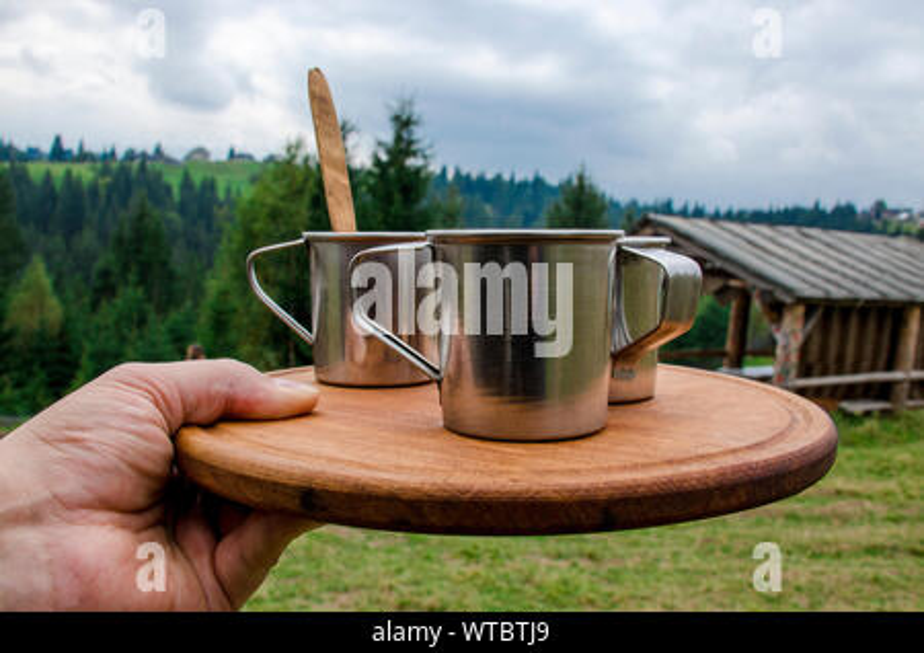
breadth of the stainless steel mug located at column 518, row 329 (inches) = 3
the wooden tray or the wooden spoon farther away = wooden spoon
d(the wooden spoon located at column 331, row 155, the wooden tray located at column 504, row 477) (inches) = 9
